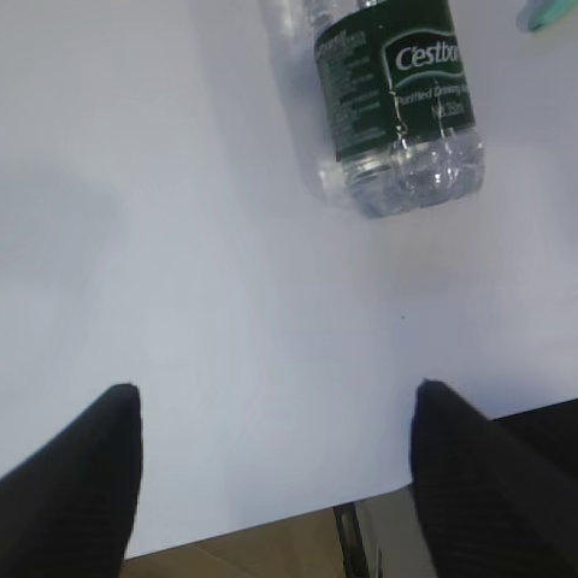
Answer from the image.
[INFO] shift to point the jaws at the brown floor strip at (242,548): Left: 1.6 centimetres; down: 18.6 centimetres
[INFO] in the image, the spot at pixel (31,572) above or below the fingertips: Below
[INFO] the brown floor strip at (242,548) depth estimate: 32.5 centimetres
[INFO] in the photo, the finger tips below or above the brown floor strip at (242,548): Above
